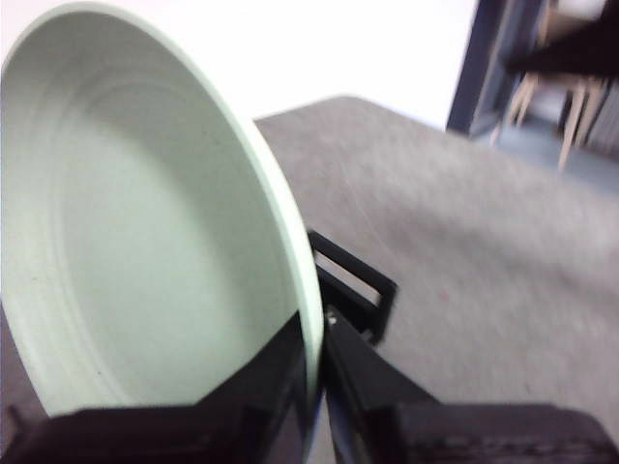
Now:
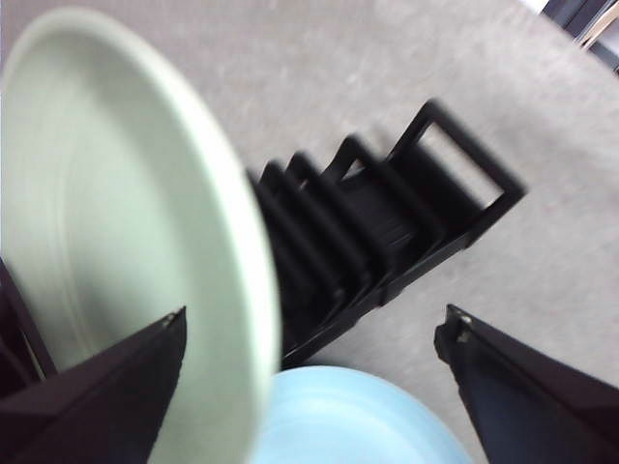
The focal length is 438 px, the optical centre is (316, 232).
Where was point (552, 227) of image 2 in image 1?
[449, 313]
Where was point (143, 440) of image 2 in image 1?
on the gripper
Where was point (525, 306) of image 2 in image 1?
hidden
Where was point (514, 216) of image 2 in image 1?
[410, 312]
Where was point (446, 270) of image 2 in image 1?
hidden
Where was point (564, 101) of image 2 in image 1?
[452, 194]
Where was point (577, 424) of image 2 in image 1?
on the gripper
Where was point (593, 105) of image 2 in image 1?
[481, 190]
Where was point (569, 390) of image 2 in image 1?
on the gripper
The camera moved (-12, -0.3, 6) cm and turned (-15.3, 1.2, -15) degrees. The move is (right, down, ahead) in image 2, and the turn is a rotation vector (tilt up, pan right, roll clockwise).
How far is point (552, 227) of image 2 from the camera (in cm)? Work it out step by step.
Match in image 1: (449, 313)
Lens distortion: small
With the camera's turn undone = (449, 313) rotated by (15.3, -1.2, 15) degrees = (426, 226)
Shift in x = 426 - 552 = -126 px
Pixels from centre = 426 - 316 = 110 px
Depth = (focal length × move right - pixels from centre × move ahead) / shift = (438 × (-12) - 110 × 6) / (-126) = (-5256 - 660) / (-126) = -5916 / (-126) = 47.0 cm
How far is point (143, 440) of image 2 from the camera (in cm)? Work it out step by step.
Match in image 1: it moves with the camera, so can't triangulate
Depth by eye ≈ 10.5 cm
